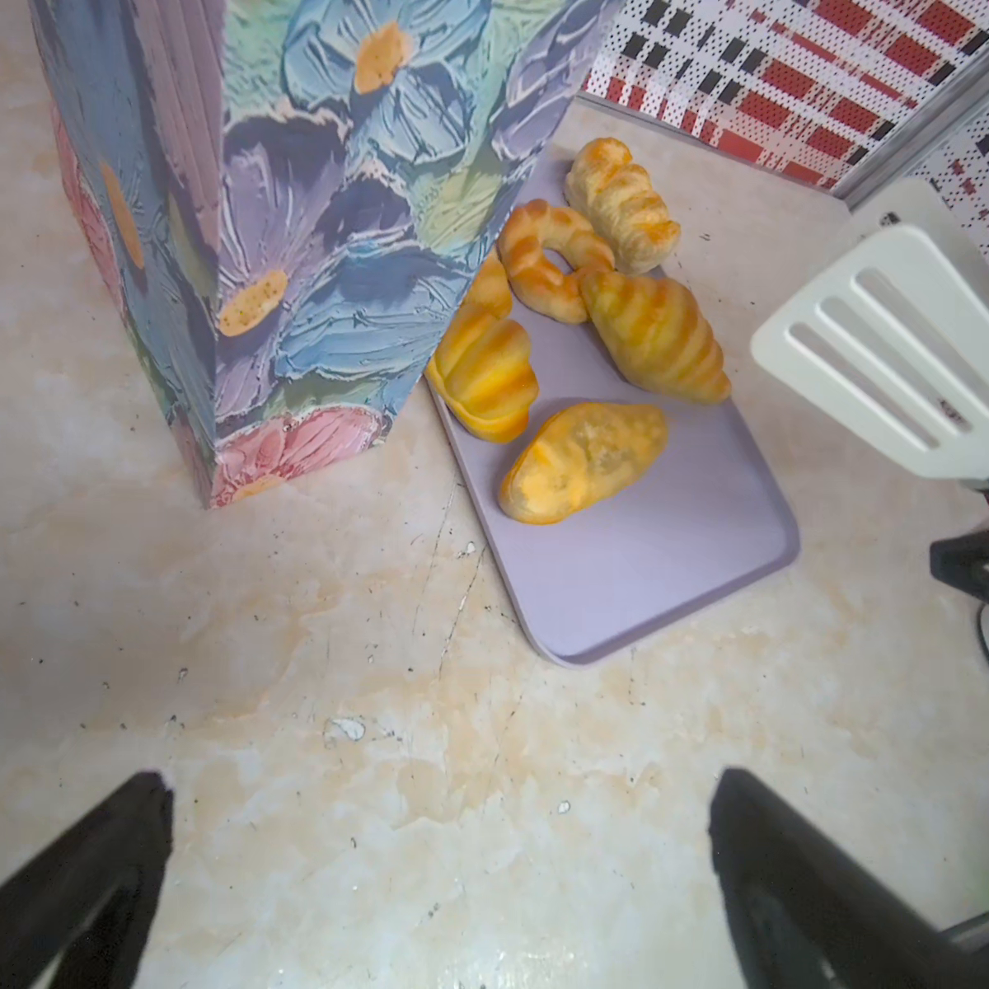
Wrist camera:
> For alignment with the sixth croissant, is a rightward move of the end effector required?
yes
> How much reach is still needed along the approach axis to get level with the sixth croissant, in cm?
34.0 cm
